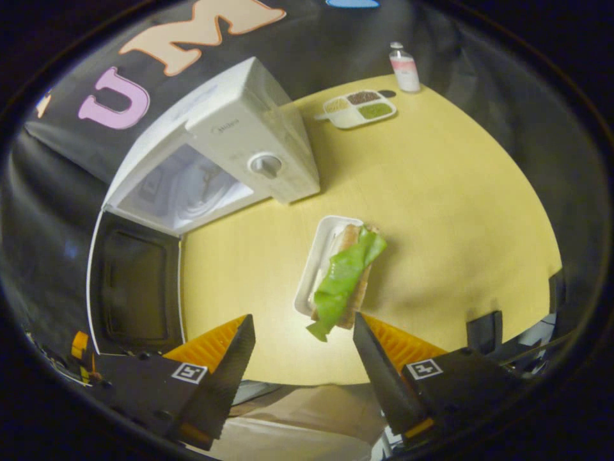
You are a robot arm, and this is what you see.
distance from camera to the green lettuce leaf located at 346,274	18 cm.
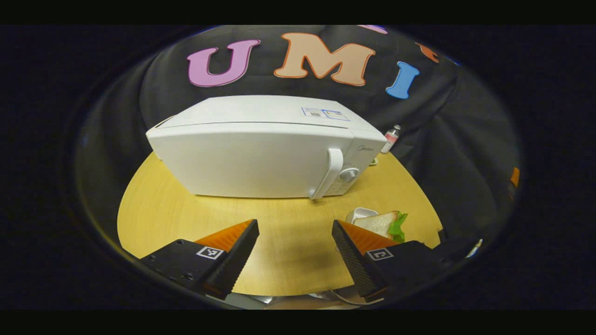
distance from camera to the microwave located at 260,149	22 cm.
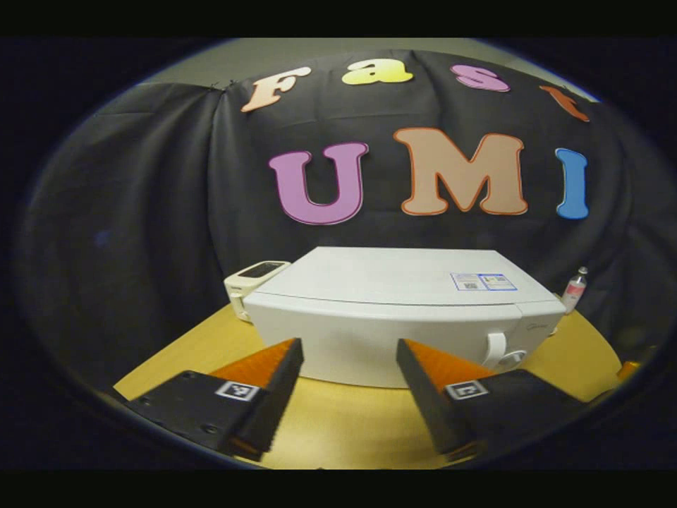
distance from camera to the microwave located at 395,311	22 cm.
